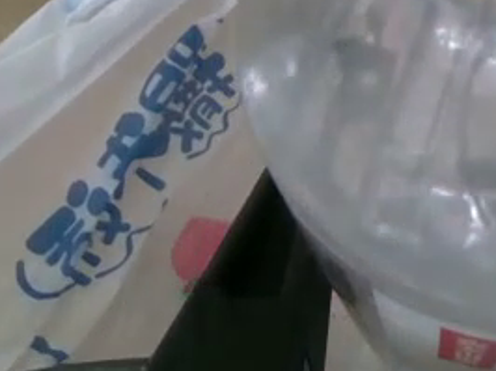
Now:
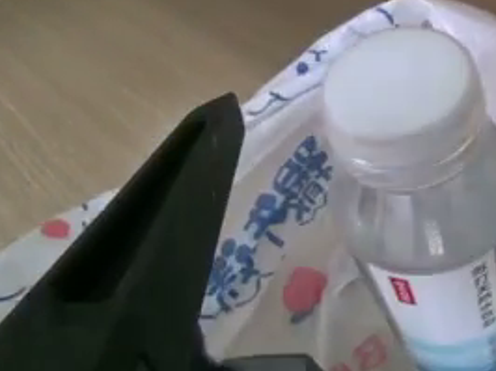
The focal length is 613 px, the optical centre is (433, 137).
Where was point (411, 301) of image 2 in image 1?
moved
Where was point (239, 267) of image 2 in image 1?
[94, 221]
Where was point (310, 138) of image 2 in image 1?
[193, 31]
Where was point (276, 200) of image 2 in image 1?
[146, 122]
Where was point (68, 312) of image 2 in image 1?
on the gripper
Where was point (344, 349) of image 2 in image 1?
hidden
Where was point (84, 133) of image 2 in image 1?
out of view
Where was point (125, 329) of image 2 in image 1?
on the gripper
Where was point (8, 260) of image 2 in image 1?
out of view
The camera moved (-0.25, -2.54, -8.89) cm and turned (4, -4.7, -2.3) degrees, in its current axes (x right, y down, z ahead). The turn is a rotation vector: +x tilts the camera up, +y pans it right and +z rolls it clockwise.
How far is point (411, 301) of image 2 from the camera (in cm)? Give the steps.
Same point in image 1: it moved, so can't triangulate
Depth ≈ 17.8 cm
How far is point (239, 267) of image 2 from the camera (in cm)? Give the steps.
Same point in image 1: (94, 221)
Lens distortion: small
Without the rotation = (94, 221) rotated by (-4, 4.7, 2.3) degrees = (150, 248)
Disparity in x = 150 - 239 = -89 px
Pixels from centre = 150 - 433 = -283 px
Depth = (focal length * move right - pixels from centre * move ahead) / disparity = (613 * (-0.25) - (-283) * (-8.89)) / (-89) = (-153.25 - 2515.87) / (-89) = -2669.12 / (-89) = 30.0 cm
